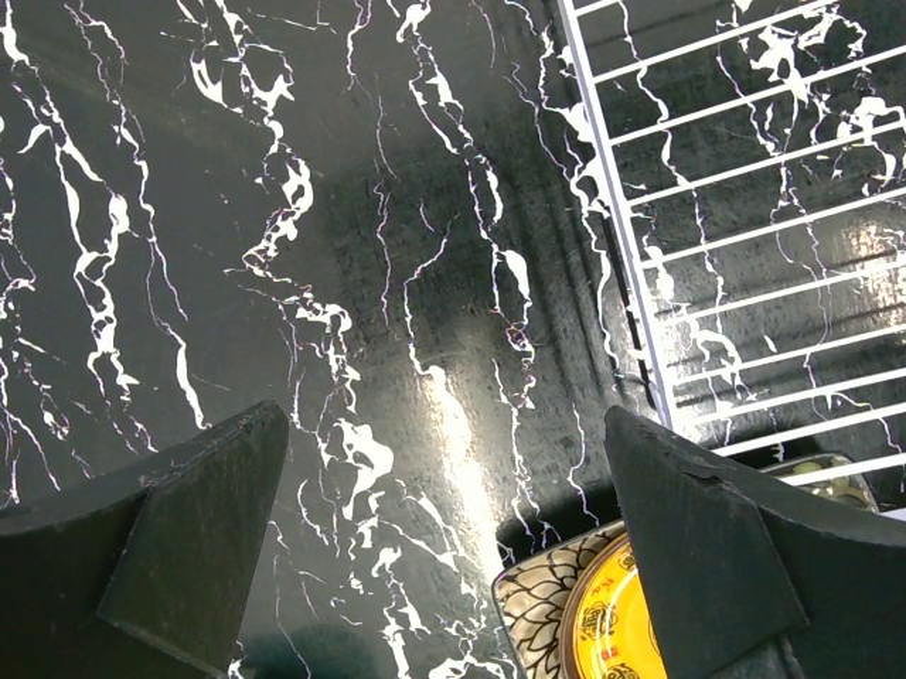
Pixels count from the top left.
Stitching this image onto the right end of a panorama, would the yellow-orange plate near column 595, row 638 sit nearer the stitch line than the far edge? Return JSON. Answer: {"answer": "no"}
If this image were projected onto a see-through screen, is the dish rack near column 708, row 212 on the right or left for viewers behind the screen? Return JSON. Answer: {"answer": "left"}
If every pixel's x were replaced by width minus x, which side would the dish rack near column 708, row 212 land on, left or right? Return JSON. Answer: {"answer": "left"}
